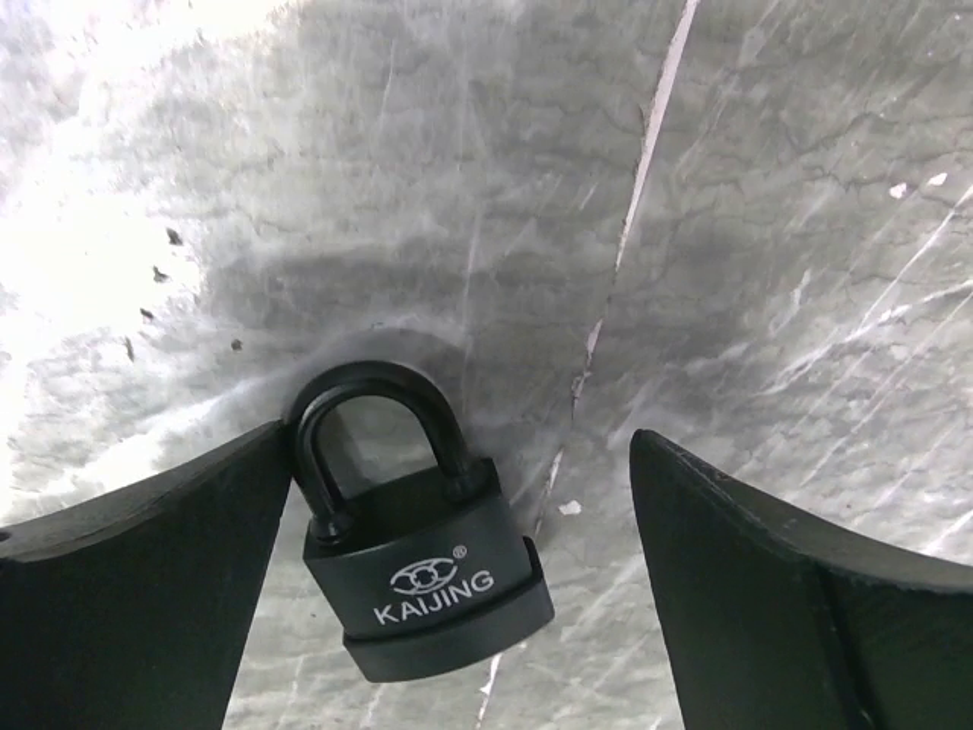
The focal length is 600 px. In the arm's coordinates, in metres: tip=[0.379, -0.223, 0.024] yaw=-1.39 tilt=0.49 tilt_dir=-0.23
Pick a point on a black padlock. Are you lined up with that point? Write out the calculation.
Black padlock: at (418, 571)
Where the gripper would land: (460, 437)
Gap right in the picture: about -0.012 m
Gap up in the picture: about -0.028 m
Picture right, in the arm's axes = (cos(yaw), sin(yaw)) = (cos(-1.39), sin(-1.39)) = (0.180, -0.984)
Picture up, in the arm's axes = (-sin(yaw), cos(yaw)) = (0.984, 0.180)
Move = gap right * picture right + gap up * picture up = -0.012 * (0.180, -0.984) + (-0.028) * (0.984, 0.180) = (-0.030, 0.007) m
New position = tip + move = (0.379, -0.223) + (-0.030, 0.007) = (0.349, -0.216) m
Distance to move = sqrt((-0.030)^2 + 0.007^2) = 0.031 m
Lined up (within 0.02 m)? 0.031 >= 0.02, so no
